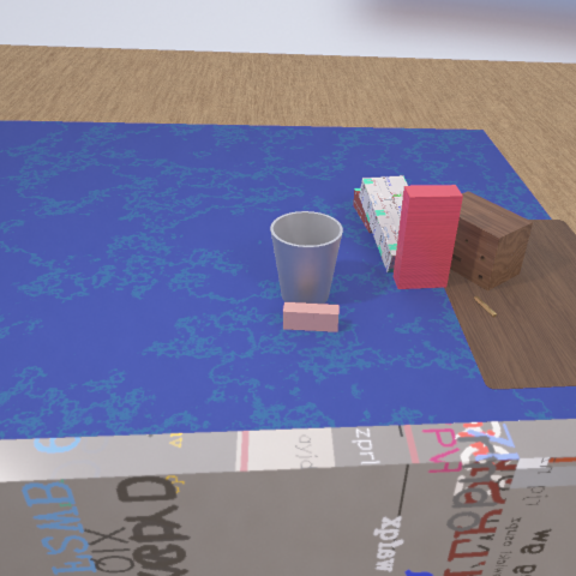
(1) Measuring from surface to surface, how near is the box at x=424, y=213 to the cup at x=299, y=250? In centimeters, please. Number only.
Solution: 7.6
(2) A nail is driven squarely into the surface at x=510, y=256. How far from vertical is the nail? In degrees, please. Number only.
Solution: 90
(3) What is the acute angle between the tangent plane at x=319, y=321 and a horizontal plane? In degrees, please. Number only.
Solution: 90
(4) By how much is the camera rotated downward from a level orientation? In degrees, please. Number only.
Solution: 35
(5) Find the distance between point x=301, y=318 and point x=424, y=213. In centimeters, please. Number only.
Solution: 18.9
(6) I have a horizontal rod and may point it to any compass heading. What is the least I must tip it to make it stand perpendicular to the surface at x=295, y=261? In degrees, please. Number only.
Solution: 8
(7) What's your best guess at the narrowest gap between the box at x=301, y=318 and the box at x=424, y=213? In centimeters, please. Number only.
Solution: 10.5
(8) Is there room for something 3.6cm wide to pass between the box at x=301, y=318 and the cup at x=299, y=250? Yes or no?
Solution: No
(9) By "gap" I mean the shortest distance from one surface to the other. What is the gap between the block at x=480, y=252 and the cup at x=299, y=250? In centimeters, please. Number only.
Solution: 15.3
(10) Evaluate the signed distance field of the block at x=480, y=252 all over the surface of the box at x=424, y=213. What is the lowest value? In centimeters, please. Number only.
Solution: 2.2
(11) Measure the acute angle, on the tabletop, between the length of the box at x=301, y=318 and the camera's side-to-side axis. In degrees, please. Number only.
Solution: 5
